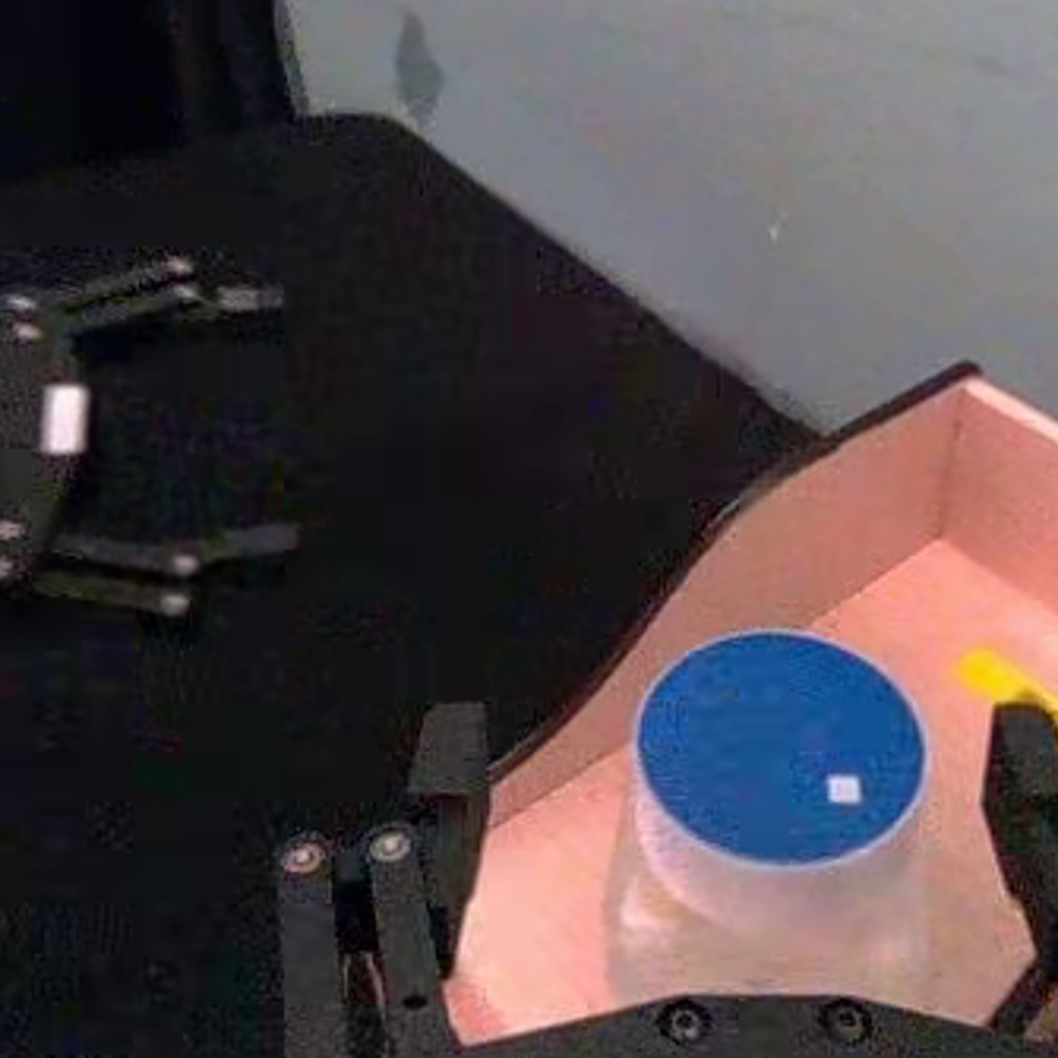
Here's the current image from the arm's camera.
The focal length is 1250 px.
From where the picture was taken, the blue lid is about 0.210 m away.
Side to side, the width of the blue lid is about 0.048 m.
